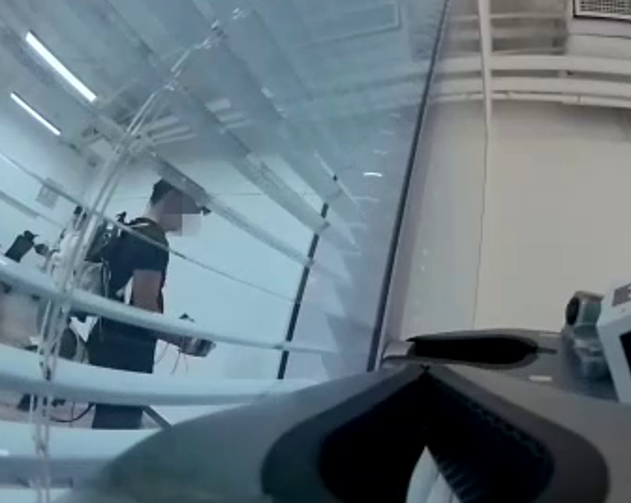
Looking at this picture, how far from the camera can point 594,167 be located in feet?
3.809

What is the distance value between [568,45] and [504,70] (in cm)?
44.9

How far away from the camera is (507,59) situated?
1146mm

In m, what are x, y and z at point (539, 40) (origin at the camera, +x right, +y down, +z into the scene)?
(1.444, -1.488, 1.205)

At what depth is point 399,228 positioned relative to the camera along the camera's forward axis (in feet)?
0.637

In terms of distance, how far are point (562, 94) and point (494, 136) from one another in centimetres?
55.1

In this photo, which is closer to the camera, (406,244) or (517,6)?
(406,244)

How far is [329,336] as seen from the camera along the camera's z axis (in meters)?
0.167

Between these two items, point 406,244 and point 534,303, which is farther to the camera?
point 534,303

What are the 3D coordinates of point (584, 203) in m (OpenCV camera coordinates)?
(1.549, -0.252, 1.142)

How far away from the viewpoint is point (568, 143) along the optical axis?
1.299 meters

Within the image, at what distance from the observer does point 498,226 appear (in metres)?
1.374

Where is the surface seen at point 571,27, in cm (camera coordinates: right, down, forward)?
(136.4, -131.0, 86.0)

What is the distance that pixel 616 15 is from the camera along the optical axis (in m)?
0.618

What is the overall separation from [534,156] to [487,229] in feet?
2.174

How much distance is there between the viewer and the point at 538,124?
4.776 ft

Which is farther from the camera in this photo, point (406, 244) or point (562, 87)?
point (562, 87)

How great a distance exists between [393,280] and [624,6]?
2048mm

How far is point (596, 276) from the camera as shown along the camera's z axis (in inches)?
39.79

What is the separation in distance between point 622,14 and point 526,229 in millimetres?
1436

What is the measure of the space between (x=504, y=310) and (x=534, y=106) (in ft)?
5.309
